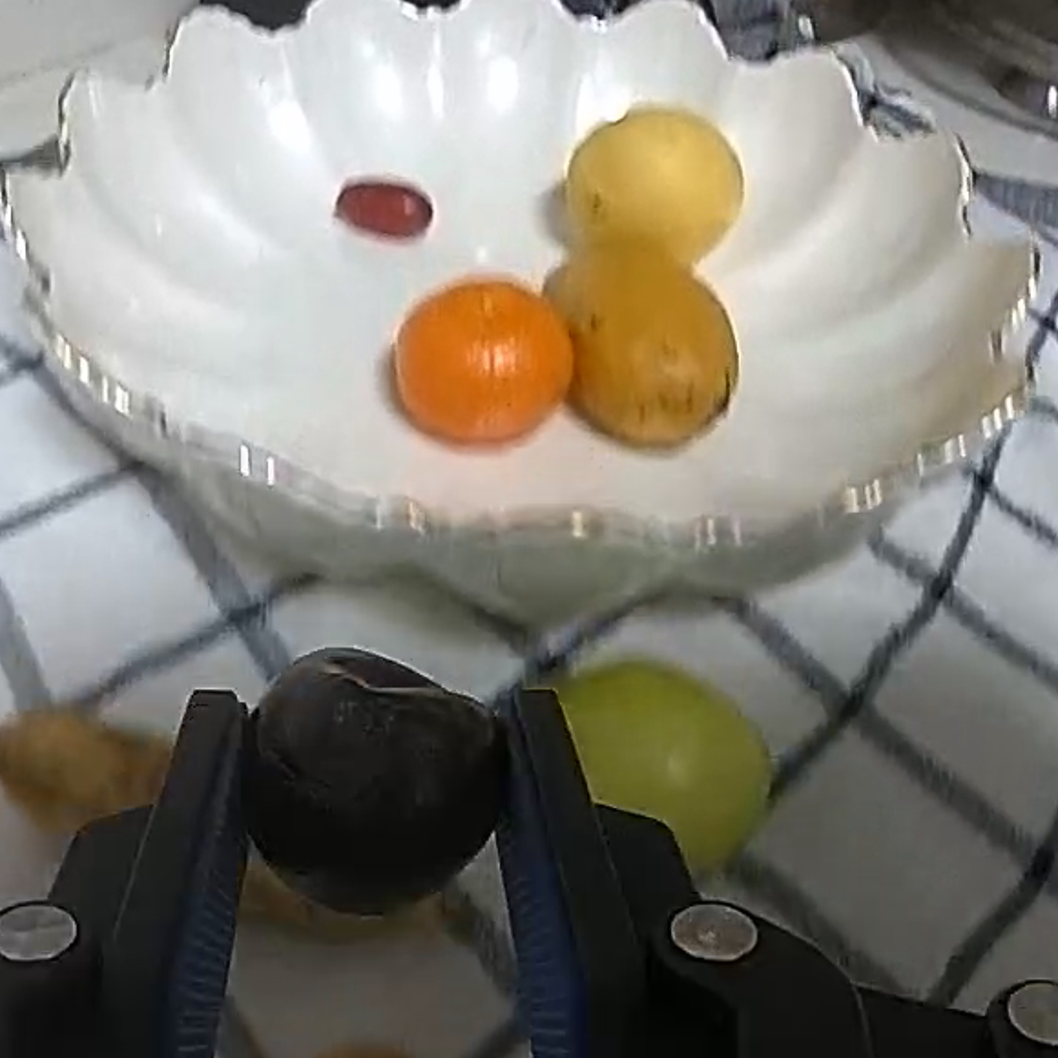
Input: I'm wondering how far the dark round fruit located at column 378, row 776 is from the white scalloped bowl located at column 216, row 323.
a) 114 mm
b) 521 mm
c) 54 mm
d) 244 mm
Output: d) 244 mm
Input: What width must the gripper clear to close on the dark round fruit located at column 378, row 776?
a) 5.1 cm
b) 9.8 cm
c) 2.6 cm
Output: c) 2.6 cm
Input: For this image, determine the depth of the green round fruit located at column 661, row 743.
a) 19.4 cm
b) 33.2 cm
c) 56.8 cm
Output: a) 19.4 cm
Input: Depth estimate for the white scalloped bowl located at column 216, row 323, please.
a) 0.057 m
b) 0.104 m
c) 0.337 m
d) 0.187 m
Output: c) 0.337 m
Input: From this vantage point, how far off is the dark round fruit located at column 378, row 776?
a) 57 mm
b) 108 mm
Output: b) 108 mm
